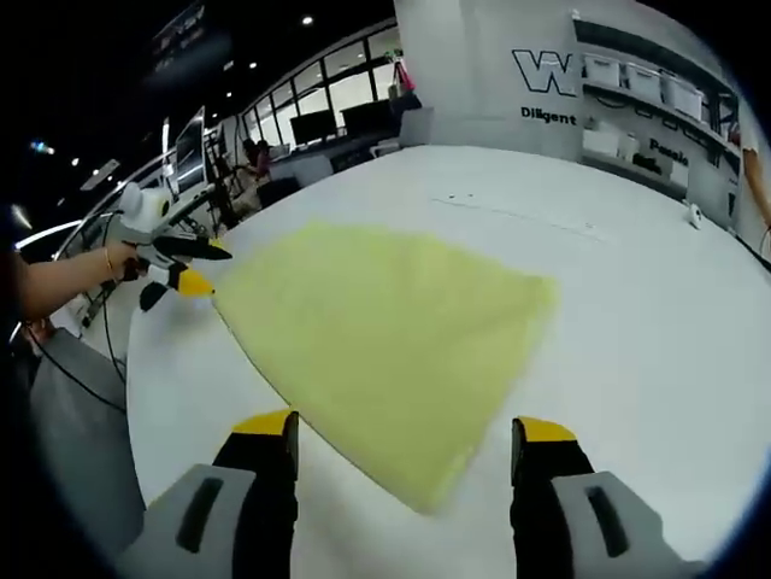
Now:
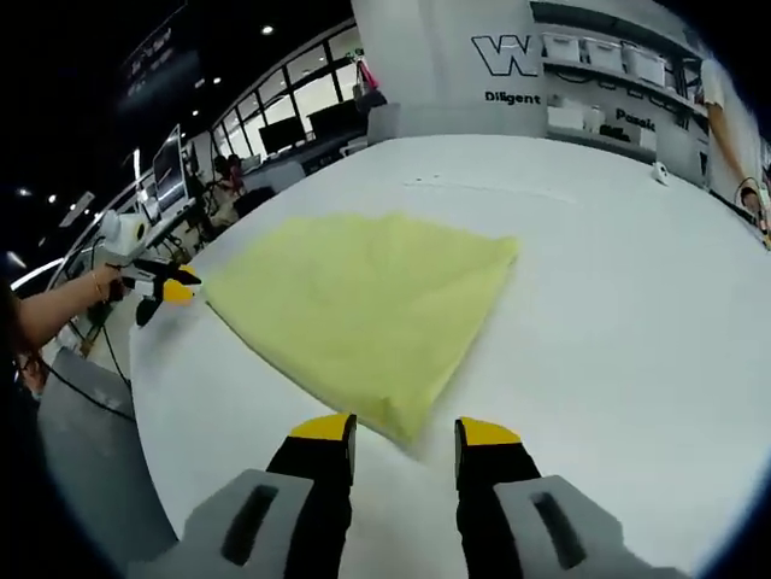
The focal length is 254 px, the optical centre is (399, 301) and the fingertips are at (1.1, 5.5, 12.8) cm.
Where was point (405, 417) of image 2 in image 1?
[428, 487]
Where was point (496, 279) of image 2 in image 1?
[532, 324]
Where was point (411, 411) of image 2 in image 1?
[434, 477]
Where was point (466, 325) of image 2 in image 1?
[499, 377]
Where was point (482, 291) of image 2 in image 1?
[517, 337]
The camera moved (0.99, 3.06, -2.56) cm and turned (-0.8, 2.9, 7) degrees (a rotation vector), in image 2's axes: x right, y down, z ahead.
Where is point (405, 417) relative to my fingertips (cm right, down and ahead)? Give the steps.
In image 1: (428, 487)
Lens distortion: too large to triangulate
Depth by eye ≈ 13.3 cm
Right of the camera ≈ 0.3 cm
Down from the camera ≈ 6.6 cm
From the fingertips = (right, down, depth) - fingertips = (0.3, 6.6, 13.3) - (1.1, 5.5, 12.8) = (-0.8, 1.1, 0.5) cm
Between the fingers? maybe
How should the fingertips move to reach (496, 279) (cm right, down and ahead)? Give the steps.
In image 1: (532, 324)
Lens distortion: too large to triangulate
Depth by eye ≈ 19.6 cm
Right of the camera ≈ 7.9 cm
Down from the camera ≈ -1.8 cm
From the fingertips = (right, down, depth) - fingertips = (7.9, -1.8, 19.6) - (1.1, 5.5, 12.8) = (6.8, -7.3, 6.8) cm
Between the fingers? no
